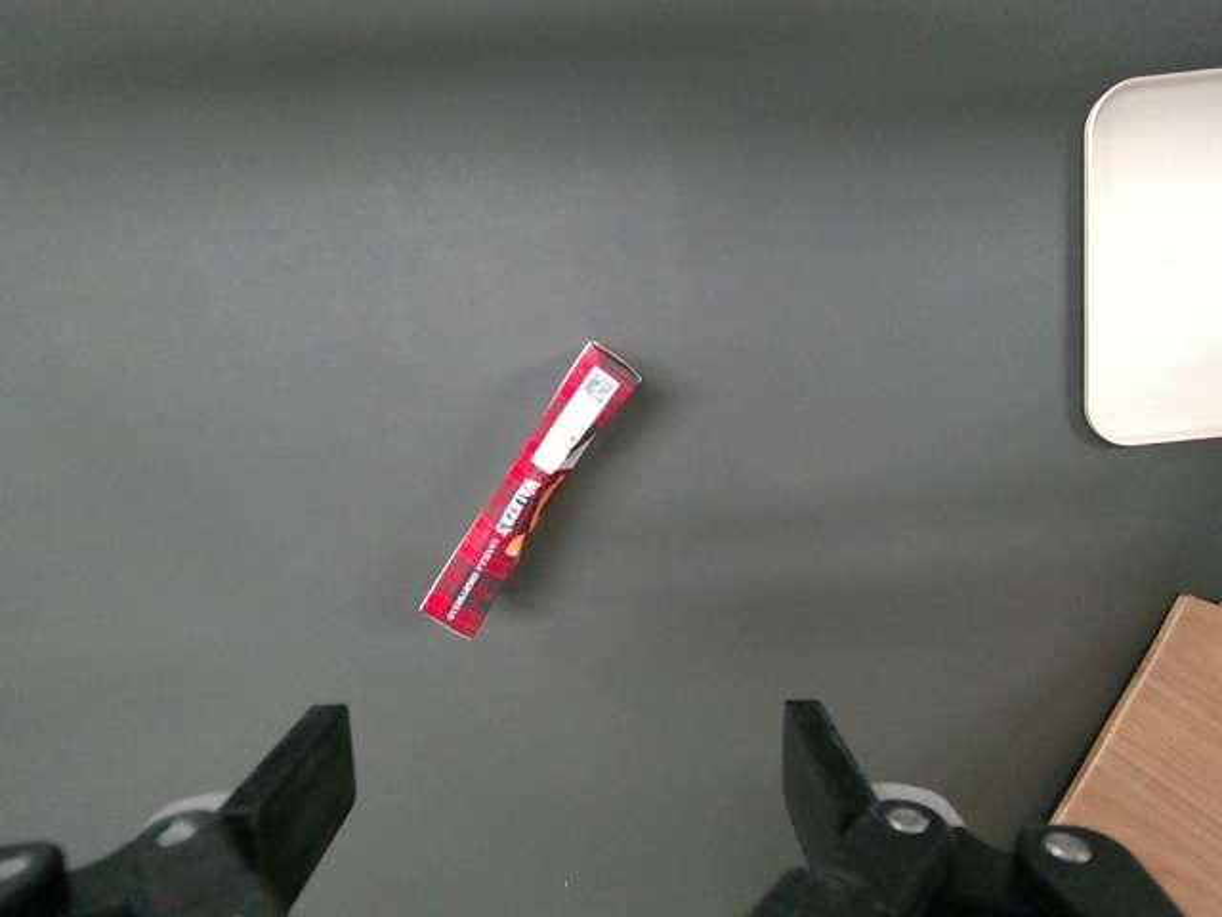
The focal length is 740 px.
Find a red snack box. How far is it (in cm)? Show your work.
Location: (531, 490)
Endpoints: (441, 626), (618, 355)
Span in the image = sqrt((618 - 441)**2 + (626 - 355)**2) = 324 px
True span ~ 22.0 cm
Distance = focal length * true span / span in the image = 740 * 22.0 / 324 = 50.2 cm
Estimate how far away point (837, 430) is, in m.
0.559
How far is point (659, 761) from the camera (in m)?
0.608
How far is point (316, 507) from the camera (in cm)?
56.8
